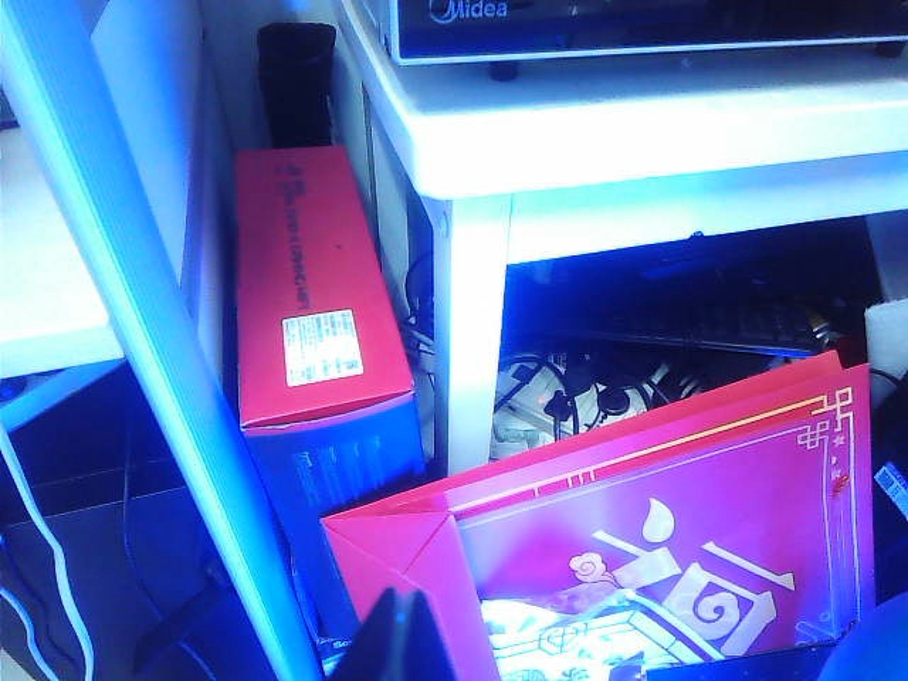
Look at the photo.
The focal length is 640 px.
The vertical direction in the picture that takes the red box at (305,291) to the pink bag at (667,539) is down.
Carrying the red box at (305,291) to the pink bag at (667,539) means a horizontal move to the right in the frame.
